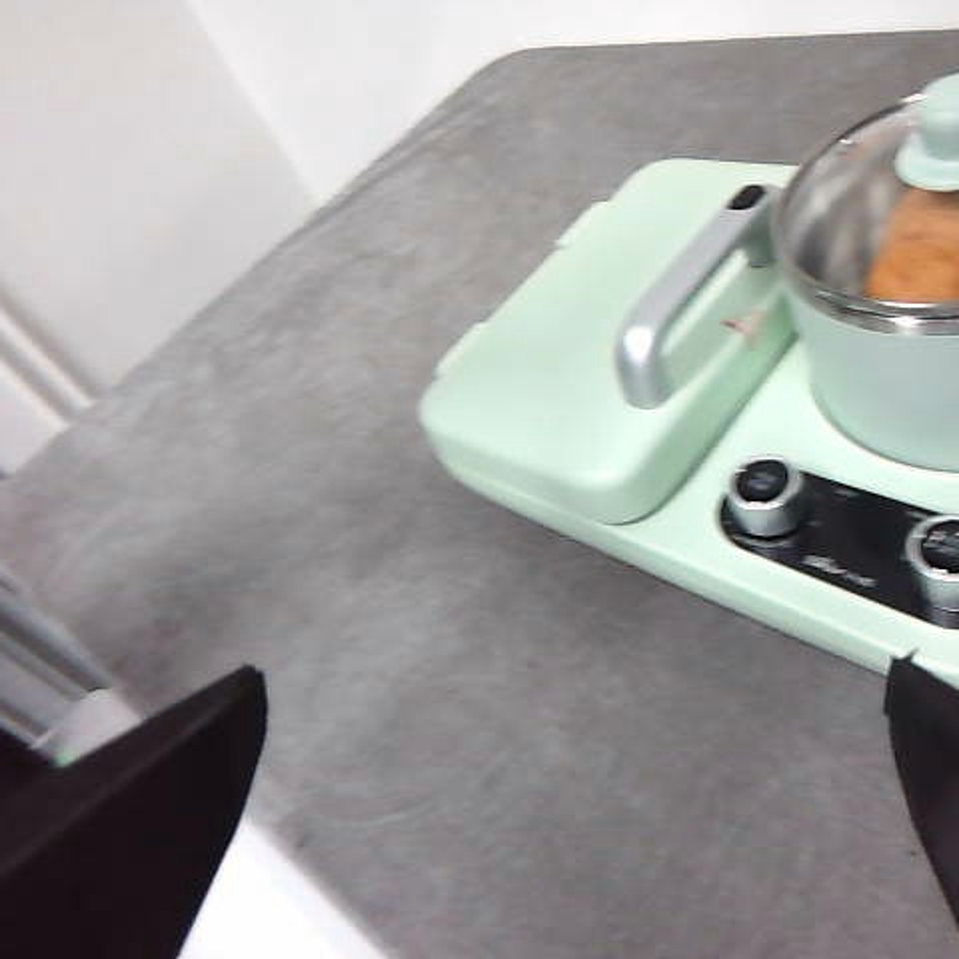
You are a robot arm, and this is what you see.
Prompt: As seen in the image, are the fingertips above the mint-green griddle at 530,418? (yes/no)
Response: No.

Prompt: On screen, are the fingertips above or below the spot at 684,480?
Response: Below.

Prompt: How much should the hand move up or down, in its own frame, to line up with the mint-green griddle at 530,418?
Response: Down: 6.8 cm.

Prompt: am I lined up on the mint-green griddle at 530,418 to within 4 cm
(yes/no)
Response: No.

